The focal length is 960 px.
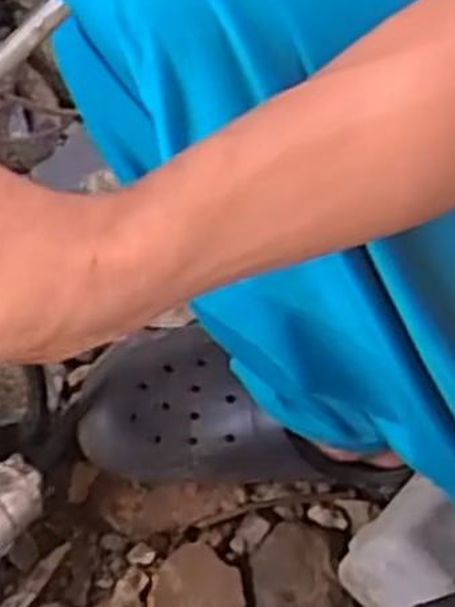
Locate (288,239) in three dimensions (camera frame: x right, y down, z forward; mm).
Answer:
(21, -22, 332)

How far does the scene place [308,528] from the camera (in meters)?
0.744

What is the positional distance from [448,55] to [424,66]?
10mm

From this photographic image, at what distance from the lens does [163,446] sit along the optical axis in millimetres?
692

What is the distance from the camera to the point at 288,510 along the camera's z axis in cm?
75.4

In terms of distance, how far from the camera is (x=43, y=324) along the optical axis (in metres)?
0.264

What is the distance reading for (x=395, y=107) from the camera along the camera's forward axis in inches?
13.54

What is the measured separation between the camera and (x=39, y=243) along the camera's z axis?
261mm

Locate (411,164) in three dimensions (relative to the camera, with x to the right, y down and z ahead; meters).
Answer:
(0.065, -0.050, 0.351)

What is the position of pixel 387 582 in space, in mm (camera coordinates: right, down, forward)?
(101, 177, 634)

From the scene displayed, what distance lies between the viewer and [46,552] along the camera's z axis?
2.397 feet

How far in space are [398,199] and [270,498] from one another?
441 millimetres

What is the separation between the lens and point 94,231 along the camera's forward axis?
27.5 centimetres

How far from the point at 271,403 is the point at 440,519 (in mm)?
128

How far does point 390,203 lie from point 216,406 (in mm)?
362

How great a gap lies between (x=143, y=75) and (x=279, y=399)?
0.318 m

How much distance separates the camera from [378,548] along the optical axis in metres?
0.632
